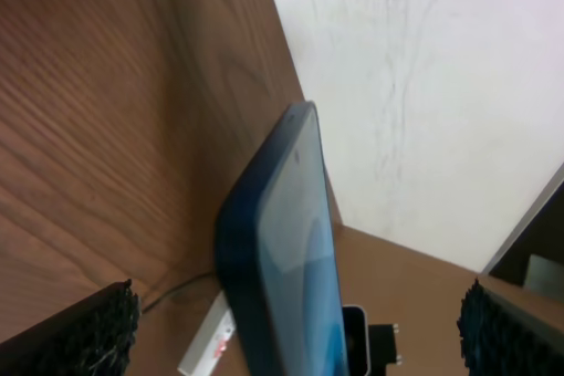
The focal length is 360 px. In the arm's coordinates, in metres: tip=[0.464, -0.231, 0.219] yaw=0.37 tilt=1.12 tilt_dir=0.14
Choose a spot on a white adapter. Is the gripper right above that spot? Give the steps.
White adapter: at (208, 346)
Going straight down, the gripper lands at: (299, 304)
Error right in the image ≈ 0.108 m (as if seen from straight overhead; perspective puts the point's pixel left of the landing spot)
Error up in the image ≈ -0.381 m
Image right, in the arm's axes = (cos(yaw), sin(yaw)) = (cos(0.37), sin(0.37)) = (0.932, 0.362)
Image up, in the arm's axes = (-sin(yaw), cos(yaw)) = (-0.362, 0.932)
Move = error right × image right + error up × image up = 0.108 × (0.932, 0.362) + (-0.381) × (-0.362, 0.932) = (0.239, -0.316) m
Target = tip + move = (0.464, -0.231) + (0.239, -0.316) = (0.703, -0.547) m
Distance to move = √(0.239² + (-0.316)²) = 0.396 m
Lined up (within 0.02 m)? 0.396 ≥ 0.02, so no
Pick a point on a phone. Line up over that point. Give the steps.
Phone: at (274, 249)
Going straight down, the gripper lands at: (299, 304)
Error right in the image ≈ -0.012 m
Error up in the image ≈ 0.033 m
Image right, in the arm's axes = (cos(yaw), sin(yaw)) = (cos(0.37), sin(0.37)) = (0.932, 0.362)
Image up, in the arm's axes = (-sin(yaw), cos(yaw)) = (-0.362, 0.932)
Move = error right × image right + error up × image up = -0.012 × (0.932, 0.362) + 0.033 × (-0.362, 0.932) = (-0.023, 0.026) m
Target = tip + move = (0.464, -0.231) + (-0.023, 0.026) = (0.441, -0.205) m
Distance to move = √((-0.023)² + 0.026²) = 0.035 m
Lined up to begin with (within 0.02 m)? 0.035 ≥ 0.02, so no
